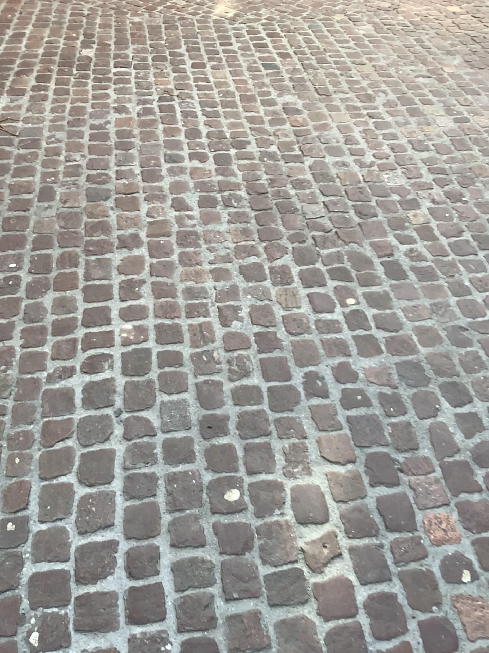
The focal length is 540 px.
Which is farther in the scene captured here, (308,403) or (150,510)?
(308,403)

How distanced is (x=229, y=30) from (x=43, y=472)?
10.1ft

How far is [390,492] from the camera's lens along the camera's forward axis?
1438 mm

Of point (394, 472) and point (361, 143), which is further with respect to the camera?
point (361, 143)

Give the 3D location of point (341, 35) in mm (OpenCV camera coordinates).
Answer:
(627, -1890, 3566)

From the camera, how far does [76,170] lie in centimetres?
229

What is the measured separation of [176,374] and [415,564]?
2.71 ft

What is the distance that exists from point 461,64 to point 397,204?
1.66m

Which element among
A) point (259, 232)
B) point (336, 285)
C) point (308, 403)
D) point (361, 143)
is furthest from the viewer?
point (361, 143)

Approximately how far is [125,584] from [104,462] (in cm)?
32

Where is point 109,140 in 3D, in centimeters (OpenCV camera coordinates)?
(-62, -83, 247)

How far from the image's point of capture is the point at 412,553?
1336 mm

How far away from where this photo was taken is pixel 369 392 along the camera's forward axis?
165 centimetres

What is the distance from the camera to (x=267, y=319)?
1.82 meters

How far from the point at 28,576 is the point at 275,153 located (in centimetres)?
197

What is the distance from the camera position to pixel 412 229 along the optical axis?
7.19 feet

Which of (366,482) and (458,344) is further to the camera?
(458,344)

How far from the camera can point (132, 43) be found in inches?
127

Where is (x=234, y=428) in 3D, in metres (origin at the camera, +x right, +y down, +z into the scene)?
(-0.03, 0.29, 1.54)

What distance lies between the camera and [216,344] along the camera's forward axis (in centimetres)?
174

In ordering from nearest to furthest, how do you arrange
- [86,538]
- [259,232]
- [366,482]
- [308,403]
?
[86,538] < [366,482] < [308,403] < [259,232]

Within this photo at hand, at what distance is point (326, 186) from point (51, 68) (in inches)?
66.2

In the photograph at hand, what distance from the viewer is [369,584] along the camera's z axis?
128cm
